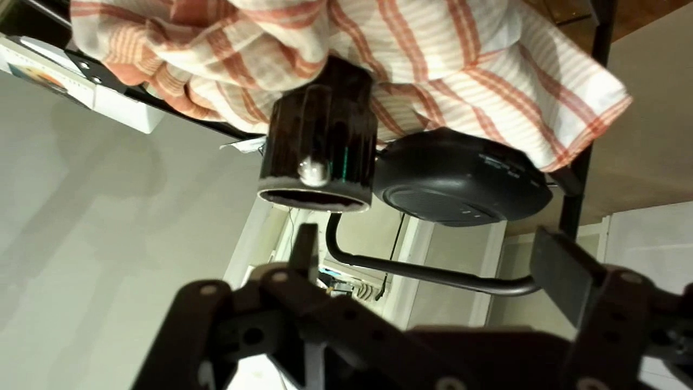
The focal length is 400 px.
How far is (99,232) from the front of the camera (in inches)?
68.49

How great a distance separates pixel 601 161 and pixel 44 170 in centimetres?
267.1

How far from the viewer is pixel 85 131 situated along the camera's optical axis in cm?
181.4

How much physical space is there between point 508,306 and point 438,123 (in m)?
3.330

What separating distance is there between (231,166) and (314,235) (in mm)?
1883

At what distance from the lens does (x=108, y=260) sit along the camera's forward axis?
1.726 metres

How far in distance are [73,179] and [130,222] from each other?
0.309 meters

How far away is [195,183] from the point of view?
74.13 inches

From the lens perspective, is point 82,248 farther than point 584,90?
Yes

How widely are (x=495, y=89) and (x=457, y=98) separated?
0.026m

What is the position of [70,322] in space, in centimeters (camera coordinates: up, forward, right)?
(-52.0, 164.5, -115.5)

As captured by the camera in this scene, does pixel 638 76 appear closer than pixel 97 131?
Yes

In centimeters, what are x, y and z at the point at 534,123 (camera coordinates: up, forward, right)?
(4.6, 24.8, 11.6)

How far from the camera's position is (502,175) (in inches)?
10.75

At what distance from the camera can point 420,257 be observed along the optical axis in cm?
234.8

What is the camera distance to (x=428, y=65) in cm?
21.6

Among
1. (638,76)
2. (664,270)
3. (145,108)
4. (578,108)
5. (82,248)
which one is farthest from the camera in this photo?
(664,270)

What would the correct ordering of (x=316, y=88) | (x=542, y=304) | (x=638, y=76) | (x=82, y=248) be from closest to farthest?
(x=316, y=88) → (x=638, y=76) → (x=82, y=248) → (x=542, y=304)

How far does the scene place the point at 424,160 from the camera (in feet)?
0.965

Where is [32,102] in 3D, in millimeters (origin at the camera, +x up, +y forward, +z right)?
(427, 1793, -1430)

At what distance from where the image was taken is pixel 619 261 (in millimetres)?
2448

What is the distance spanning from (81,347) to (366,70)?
6.278ft

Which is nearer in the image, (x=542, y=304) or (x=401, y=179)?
(x=401, y=179)
